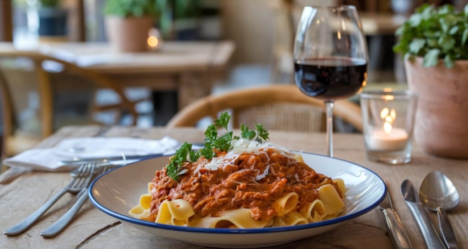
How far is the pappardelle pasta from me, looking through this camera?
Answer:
71.8 cm
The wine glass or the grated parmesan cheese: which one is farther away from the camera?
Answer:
the wine glass
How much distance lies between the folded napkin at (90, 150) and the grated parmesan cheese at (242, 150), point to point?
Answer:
31.1 cm
